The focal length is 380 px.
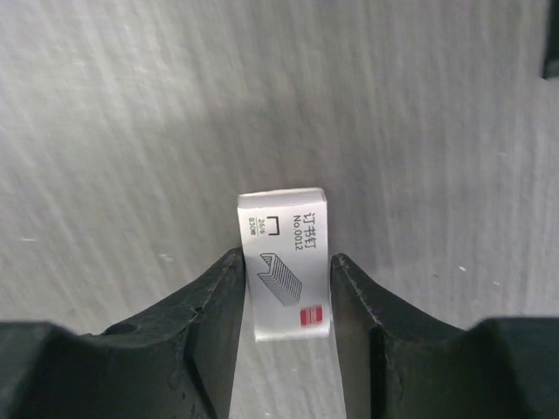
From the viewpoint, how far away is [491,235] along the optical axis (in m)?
0.162

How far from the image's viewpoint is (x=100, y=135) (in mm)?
127

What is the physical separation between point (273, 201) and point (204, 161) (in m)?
0.028

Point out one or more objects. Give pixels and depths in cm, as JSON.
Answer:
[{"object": "small white staple box", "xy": [285, 262], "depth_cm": 14.0}]

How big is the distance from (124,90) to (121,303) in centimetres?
8.3

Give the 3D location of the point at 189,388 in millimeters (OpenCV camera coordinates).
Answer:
(-16, 32, 68)

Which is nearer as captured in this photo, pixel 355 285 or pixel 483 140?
pixel 355 285

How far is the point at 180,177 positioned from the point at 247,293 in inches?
2.14

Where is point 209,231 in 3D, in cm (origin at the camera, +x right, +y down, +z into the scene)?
(-2.7, 0.9, 14.6)

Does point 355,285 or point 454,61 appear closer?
point 355,285

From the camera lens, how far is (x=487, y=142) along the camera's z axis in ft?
0.475

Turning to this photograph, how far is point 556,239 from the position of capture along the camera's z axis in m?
0.168

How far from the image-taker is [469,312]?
179 mm

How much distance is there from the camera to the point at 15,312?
14.9cm

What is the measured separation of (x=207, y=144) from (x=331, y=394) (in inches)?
5.51

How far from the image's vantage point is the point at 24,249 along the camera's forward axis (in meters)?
0.140

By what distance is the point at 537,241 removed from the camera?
16.7 centimetres
